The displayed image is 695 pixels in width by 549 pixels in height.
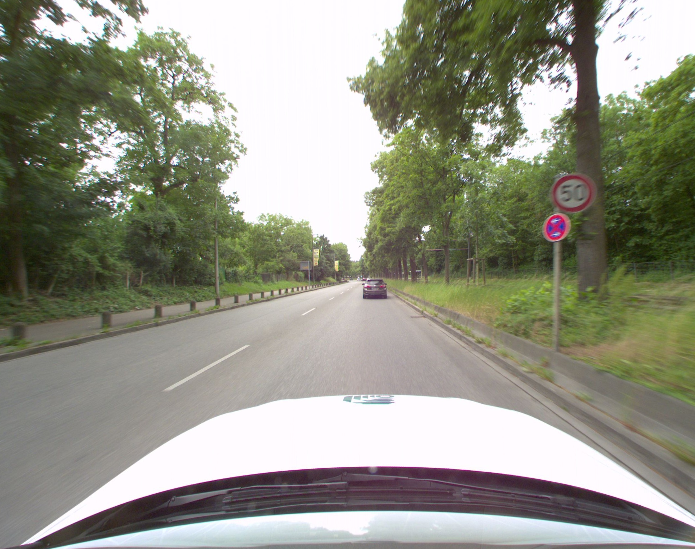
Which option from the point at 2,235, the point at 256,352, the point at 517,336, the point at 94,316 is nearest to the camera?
the point at 517,336

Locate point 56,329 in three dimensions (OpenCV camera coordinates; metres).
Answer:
(-9.33, 1.74, 10.63)

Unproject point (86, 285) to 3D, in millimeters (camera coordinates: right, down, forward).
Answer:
(-12873, 550, 16352)

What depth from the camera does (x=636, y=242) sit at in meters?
21.0

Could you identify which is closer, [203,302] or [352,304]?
[352,304]

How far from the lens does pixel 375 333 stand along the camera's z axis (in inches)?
334

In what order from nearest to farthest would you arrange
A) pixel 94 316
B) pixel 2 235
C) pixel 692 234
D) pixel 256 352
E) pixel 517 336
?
pixel 517 336 < pixel 256 352 < pixel 2 235 < pixel 94 316 < pixel 692 234

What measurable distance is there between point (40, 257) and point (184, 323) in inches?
287

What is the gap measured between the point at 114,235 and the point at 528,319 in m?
21.3

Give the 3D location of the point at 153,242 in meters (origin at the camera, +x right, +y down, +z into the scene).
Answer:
(-12.40, -2.02, 20.99)

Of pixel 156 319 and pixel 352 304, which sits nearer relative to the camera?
pixel 156 319

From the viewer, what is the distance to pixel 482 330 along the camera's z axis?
7141 mm

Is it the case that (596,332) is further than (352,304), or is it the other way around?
(352,304)

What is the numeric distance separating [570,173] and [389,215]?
74.4 feet

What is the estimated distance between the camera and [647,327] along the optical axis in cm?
365

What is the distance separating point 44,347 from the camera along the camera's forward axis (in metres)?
7.97

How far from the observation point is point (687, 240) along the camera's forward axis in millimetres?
17735

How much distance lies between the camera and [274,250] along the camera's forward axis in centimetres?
5273

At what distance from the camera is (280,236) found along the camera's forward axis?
7030 cm

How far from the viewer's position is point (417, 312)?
1352 centimetres

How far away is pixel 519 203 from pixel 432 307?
3376 centimetres

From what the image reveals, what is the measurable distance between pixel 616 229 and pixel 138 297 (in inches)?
1222

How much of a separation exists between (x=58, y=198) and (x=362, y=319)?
12318 millimetres
